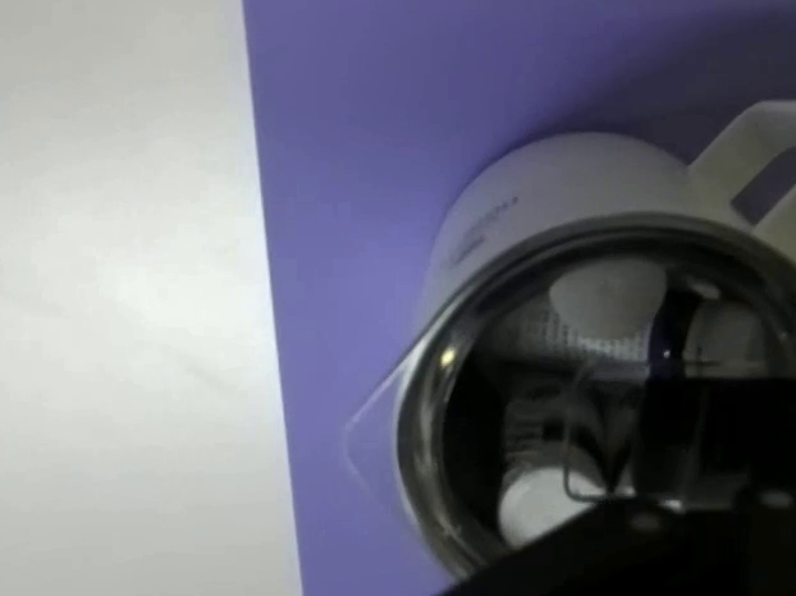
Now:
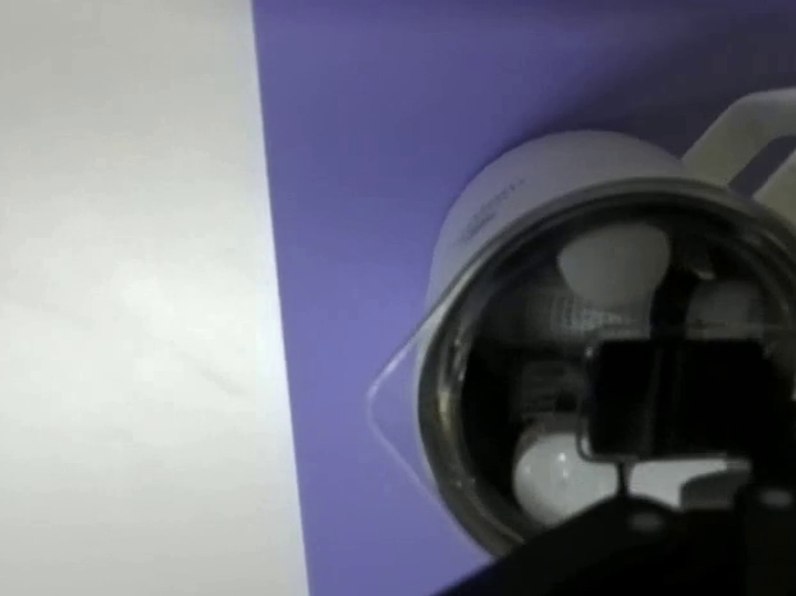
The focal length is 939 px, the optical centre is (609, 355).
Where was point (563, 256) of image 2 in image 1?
[554, 288]
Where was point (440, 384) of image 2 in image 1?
[422, 419]
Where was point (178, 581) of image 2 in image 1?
[171, 577]
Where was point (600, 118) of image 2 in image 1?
[608, 117]
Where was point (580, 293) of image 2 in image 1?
[572, 324]
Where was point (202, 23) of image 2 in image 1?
[190, 12]
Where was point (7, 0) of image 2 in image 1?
out of view
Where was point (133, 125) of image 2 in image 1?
[120, 118]
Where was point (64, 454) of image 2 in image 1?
[55, 450]
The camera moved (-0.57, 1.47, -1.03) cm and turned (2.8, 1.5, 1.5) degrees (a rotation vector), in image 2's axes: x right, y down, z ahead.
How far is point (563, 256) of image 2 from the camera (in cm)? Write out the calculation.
In image 1: (554, 288)
Lens distortion: small
Without the rotation = (554, 288) rotated by (-2.8, -1.5, -1.5) degrees = (528, 336)
Parallax in y = 336 − 256 = 80 px
Pixels from centre = 336 − 355 = -19 px
Depth = (focal length × move down − pixels from centre × move ahead) / parallax = (939 × 1.47 − (-19) × (-1.03)) / 80 = (1380.33 − 19.57) / 80 = 1360.76 / 80 = 17.0 cm
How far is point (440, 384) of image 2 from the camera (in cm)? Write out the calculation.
In image 1: (422, 419)
Lens distortion: small
Without the rotation = (422, 419) rotated by (-2.8, -1.5, -1.5) degrees = (398, 471)
Parallax in y = 471 − 384 = 87 px
Pixels from centre = 471 − 355 = 116 px
Depth = (focal length × move down − pixels from centre × move ahead) / parallax = (939 × 1.47 − 116 × (-1.03)) / 87 = (1380.33 − (-119.48)) / 87 = 1499.81 / 87 = 17.2 cm
